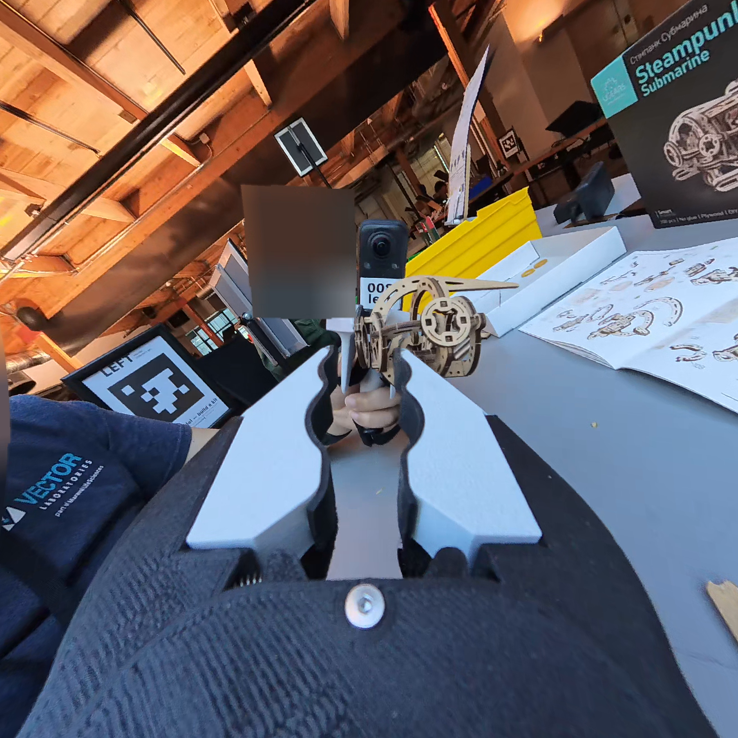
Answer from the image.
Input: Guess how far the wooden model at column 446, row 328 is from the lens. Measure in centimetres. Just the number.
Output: 15.1
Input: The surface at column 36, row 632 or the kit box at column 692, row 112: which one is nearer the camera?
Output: surface at column 36, row 632
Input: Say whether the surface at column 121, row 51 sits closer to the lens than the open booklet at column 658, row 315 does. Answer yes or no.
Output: no
